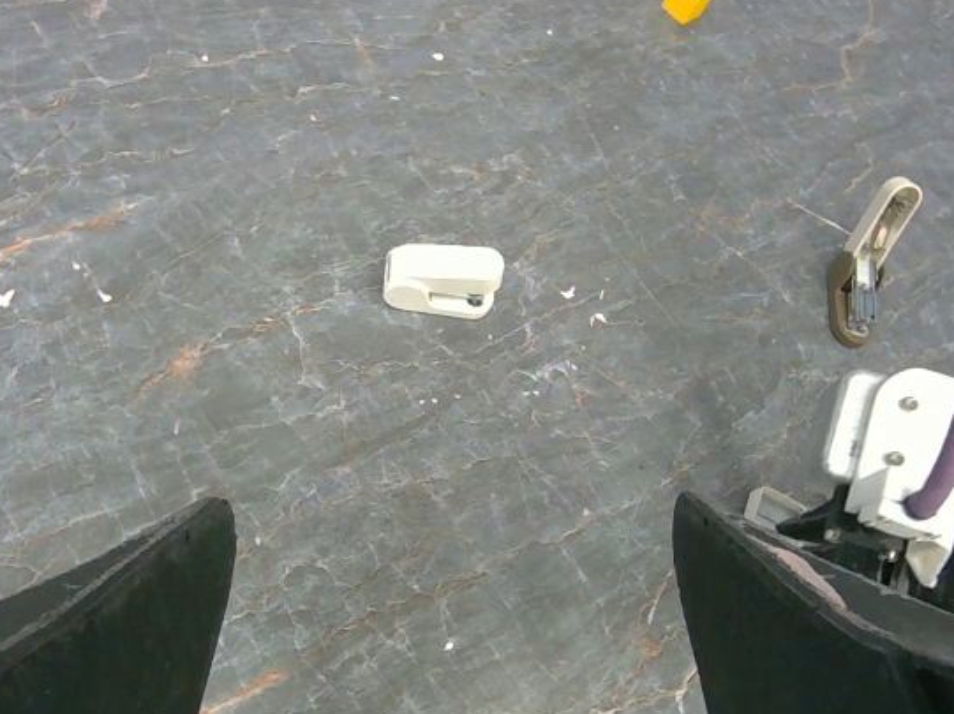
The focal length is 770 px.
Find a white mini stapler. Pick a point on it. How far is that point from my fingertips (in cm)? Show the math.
Where the fingertips would meet: at (449, 512), depth ≈ 14.9 cm
White mini stapler: at (445, 277), depth ≈ 42.3 cm
Ahead = object depth − fingertip depth = 42.3 − 14.9 = 27.4 cm
Right of the fingertips ≈ -0.6 cm
Down from the fingertips ≈ -9.6 cm
Total distance = √(ahead² + right² + down²) = √(27.4² + (-0.6)² + (-9.6)²) = 29.0 cm
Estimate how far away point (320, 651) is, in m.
0.358
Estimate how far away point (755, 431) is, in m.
0.468
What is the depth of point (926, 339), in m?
0.534
